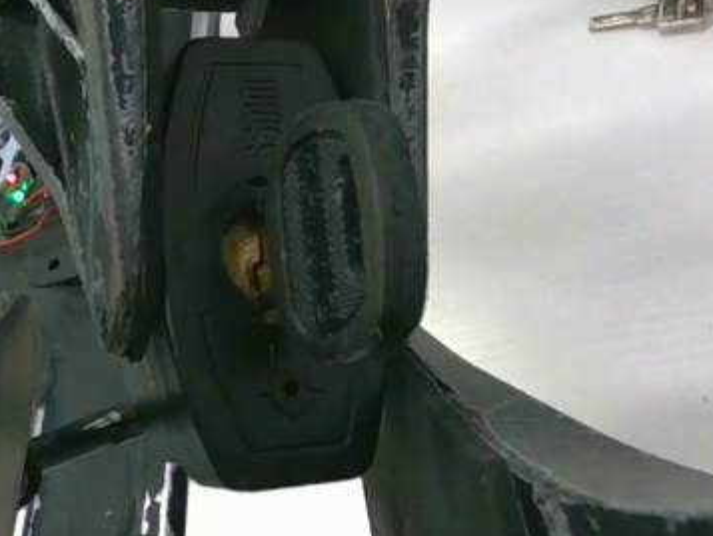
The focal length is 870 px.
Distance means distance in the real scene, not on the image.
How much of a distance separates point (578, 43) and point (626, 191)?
0.076 metres

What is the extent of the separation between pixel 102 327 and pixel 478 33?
30.4 cm

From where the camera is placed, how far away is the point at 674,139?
0.315 meters

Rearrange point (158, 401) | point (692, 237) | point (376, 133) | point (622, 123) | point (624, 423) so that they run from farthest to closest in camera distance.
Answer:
point (622, 123) → point (692, 237) → point (624, 423) → point (158, 401) → point (376, 133)

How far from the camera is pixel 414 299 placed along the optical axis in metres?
0.084

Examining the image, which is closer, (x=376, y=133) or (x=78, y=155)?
(x=376, y=133)

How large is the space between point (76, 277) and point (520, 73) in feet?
0.675

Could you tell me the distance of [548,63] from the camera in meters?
0.354

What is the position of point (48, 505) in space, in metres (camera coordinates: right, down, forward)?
(-0.116, 0.090, 0.318)

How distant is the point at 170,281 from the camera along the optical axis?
100 millimetres

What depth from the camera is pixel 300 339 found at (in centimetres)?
9.6

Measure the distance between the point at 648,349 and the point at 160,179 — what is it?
21.0 cm

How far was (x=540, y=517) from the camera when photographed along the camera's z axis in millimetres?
70

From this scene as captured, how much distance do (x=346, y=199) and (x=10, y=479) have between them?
0.070m

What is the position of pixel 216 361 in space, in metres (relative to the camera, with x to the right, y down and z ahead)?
(-0.017, 0.011, 0.101)

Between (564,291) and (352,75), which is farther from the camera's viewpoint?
(564,291)

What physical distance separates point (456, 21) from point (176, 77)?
29.9cm

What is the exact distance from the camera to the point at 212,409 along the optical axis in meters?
0.100

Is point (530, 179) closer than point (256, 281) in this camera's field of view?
No

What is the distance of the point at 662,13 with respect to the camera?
1.130 ft

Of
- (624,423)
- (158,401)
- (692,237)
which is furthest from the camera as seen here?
(692,237)

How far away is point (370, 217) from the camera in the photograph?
8.4 cm

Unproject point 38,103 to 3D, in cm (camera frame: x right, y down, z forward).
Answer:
(-5.0, -2.6, 13.0)
